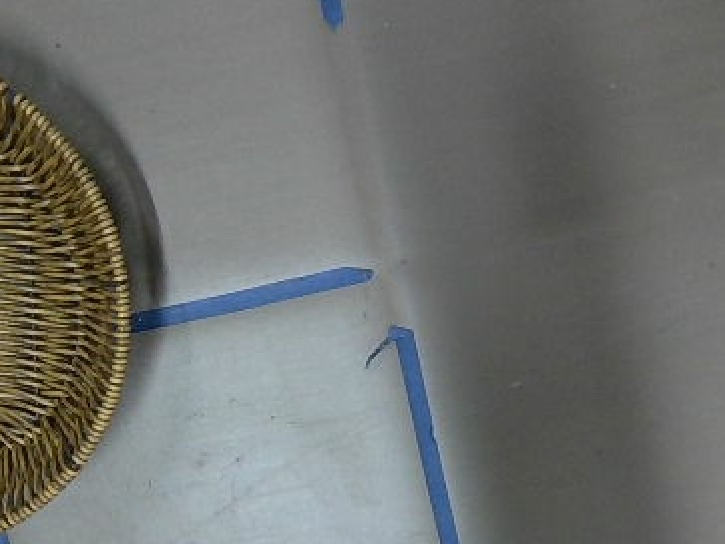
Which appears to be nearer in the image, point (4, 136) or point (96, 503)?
point (4, 136)

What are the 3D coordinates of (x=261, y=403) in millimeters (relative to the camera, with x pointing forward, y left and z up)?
(483, 52, -68)

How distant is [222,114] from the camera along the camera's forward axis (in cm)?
46.9

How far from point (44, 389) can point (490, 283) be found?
234mm

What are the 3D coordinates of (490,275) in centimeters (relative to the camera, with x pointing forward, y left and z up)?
(46.9, -6.5, -0.2)

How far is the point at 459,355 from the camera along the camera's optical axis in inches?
18.67

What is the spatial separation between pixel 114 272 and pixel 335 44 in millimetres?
152

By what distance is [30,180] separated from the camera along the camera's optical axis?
473 millimetres

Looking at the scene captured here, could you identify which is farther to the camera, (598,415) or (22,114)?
(598,415)

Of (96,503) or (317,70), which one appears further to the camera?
(96,503)

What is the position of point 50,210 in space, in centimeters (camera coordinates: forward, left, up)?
(47.5, 15.4, 3.0)

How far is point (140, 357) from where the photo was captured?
485 millimetres

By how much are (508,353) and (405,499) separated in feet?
0.310

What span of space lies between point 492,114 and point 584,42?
0.181 feet

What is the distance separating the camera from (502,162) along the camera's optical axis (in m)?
0.463

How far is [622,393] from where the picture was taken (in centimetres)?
47.1

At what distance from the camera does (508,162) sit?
1.519ft

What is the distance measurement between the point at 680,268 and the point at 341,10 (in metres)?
0.209

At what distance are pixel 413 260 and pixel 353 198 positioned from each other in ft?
0.140

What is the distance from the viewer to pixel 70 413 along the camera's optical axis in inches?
18.67

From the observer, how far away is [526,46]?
45.7 centimetres
